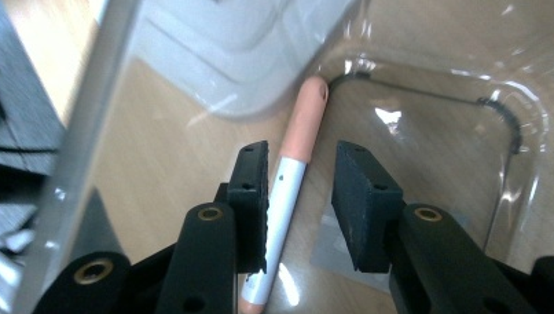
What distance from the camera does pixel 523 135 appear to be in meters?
0.155

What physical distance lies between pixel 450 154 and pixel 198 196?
150 mm

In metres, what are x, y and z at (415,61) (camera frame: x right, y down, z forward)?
(0.078, -0.054, 0.169)

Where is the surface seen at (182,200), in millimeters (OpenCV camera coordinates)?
(-62, 28, 194)

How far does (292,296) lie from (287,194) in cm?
6.1

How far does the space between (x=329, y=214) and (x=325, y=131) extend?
0.158ft

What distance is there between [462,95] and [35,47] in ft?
1.005

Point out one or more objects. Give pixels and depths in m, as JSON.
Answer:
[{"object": "pink-capped marker", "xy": [289, 189], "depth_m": 0.168}]

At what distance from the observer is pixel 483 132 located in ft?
0.523

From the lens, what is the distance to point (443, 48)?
16.6cm

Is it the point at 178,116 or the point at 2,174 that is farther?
the point at 2,174

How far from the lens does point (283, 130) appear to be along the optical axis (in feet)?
0.598

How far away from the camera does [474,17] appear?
0.537 feet

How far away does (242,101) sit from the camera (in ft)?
0.598

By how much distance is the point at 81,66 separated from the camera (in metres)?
0.219

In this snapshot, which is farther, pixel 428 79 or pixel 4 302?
pixel 4 302

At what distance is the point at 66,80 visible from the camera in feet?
0.728

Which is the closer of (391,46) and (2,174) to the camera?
(391,46)
